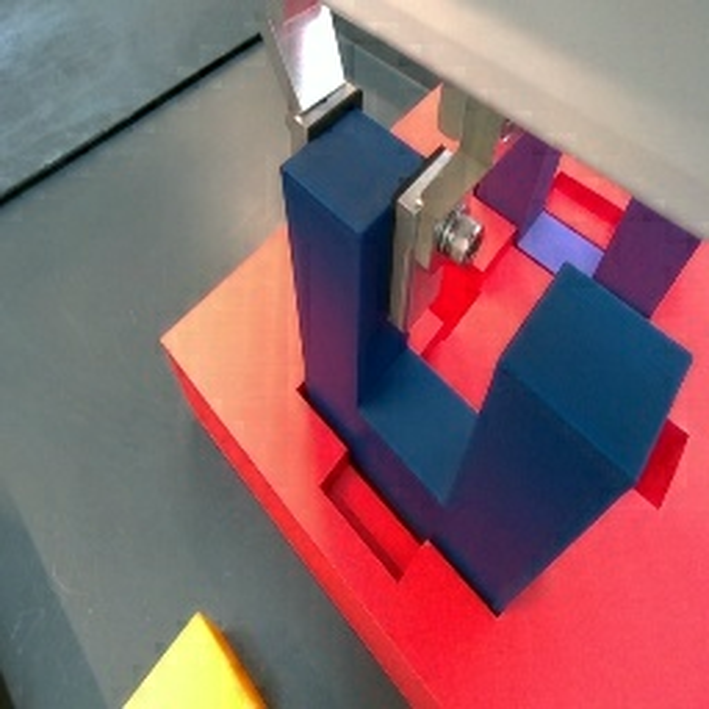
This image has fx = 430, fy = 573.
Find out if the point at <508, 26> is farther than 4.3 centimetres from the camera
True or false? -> True
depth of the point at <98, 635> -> 19.8 centimetres
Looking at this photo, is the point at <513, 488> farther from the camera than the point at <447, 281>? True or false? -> False
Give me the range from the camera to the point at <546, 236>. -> 24.6 centimetres
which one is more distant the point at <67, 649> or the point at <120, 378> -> The point at <120, 378>
